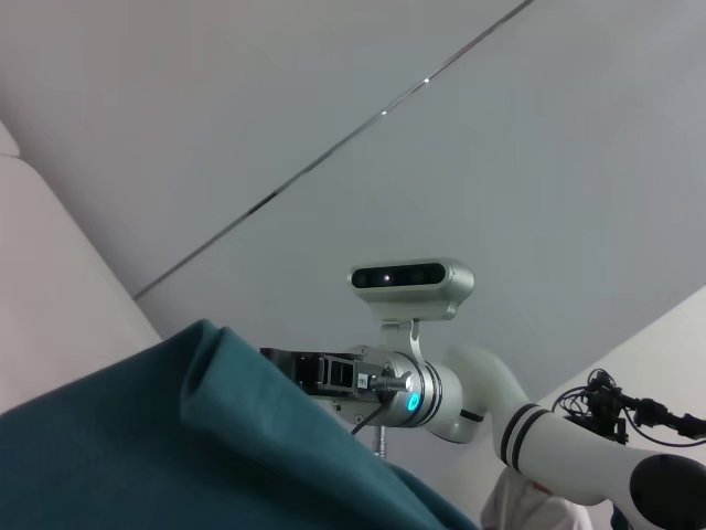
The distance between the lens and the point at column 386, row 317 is 52 cm.
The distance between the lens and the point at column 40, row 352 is 53 cm.
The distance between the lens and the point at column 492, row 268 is 77 cm.
